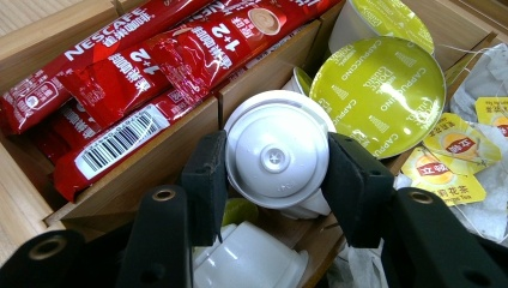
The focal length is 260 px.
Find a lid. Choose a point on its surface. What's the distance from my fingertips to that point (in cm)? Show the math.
Where the fingertips would meet: at (274, 159), depth ≈ 11.2 cm
Lid: at (277, 127), depth ≈ 8.9 cm
Forward = object depth − fingertip depth = 8.9 − 11.2 = -2.3 cm
Right of the fingertips ≈ -0.1 cm
Down from the fingertips ≈ -1.2 cm
Total distance = √(forward² + right² + down²) = √((-2.3)² + (-0.1)² + (-1.2)²) = 2.6 cm
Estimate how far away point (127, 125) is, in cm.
9.5
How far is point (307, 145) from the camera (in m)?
0.089
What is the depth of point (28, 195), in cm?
8.1
